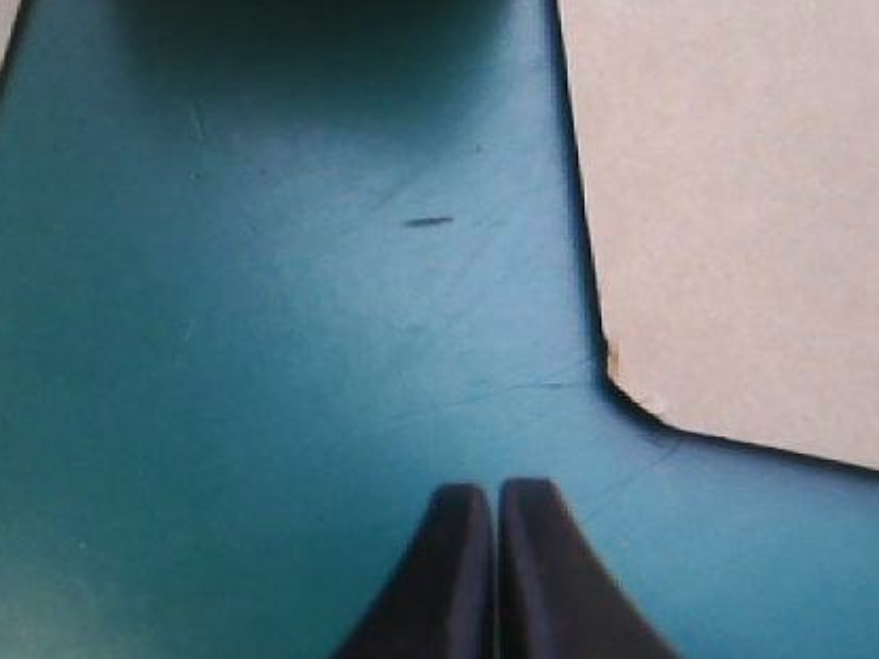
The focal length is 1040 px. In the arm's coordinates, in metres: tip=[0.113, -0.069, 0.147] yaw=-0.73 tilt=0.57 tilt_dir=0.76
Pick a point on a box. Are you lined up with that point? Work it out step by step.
Box: pixel (873, 147)
Going straight down, the gripper lands at: (472, 535)
Offset right in the picture ≈ 0.084 m
Offset up in the picture ≈ 0.077 m
Picture right, in the arm's axes = (cos(yaw), sin(yaw)) = (cos(-0.73), sin(-0.73)) = (0.745, -0.667)
Picture up, in the arm's axes = (-sin(yaw), cos(yaw)) = (0.667, 0.745)
Move = offset right · picture right + offset up · picture up = 0.084 · (0.745, -0.667) + 0.077 · (0.667, 0.745) = (0.114, 0.001) m
New position = tip + move = (0.113, -0.069) + (0.114, 0.001) = (0.227, -0.068) m
Distance to move = √(0.114² + 0.001²) = 0.114 m
Lined up (within 0.02 m)? 0.114 ≥ 0.02, so no
